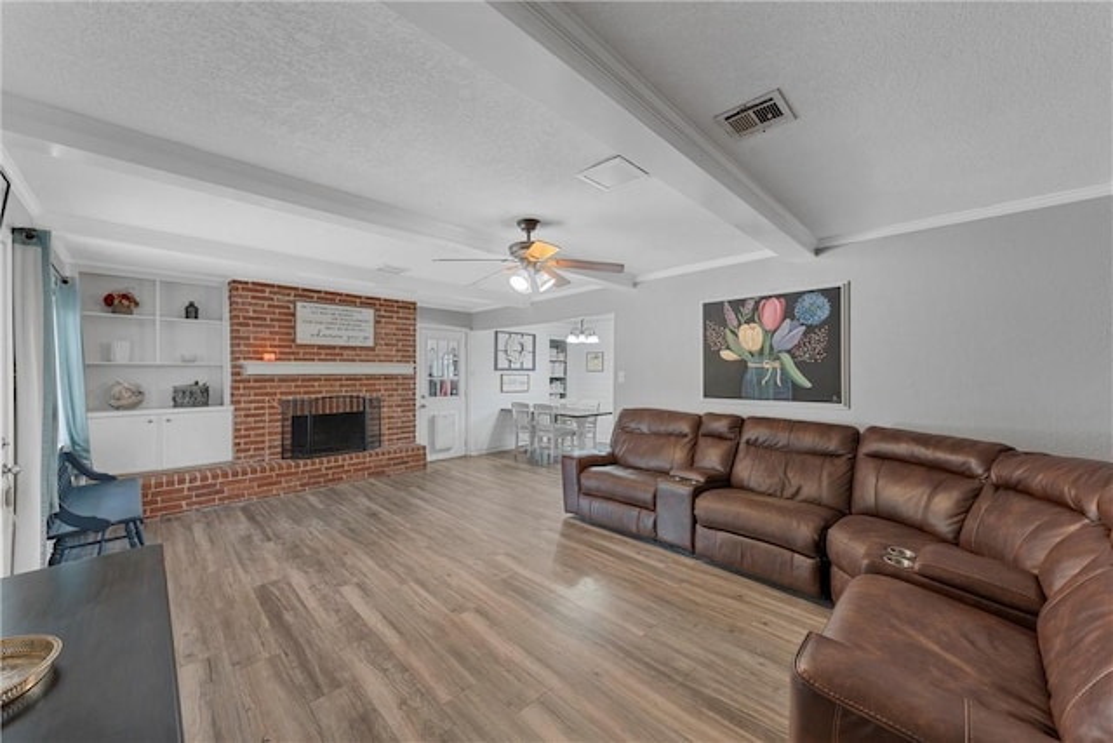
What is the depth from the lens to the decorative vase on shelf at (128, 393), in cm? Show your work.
Edge pixels: (107, 396), (145, 396)
Physical size across the line of sight ≈ 35.3 cm
Size in the image = 145 − 107 = 38 px
Focal length ≈ 450 px
Distance from the camera = focal length × physical size / size in the image = 450 × 35.3 / 38 = 418.0 cm
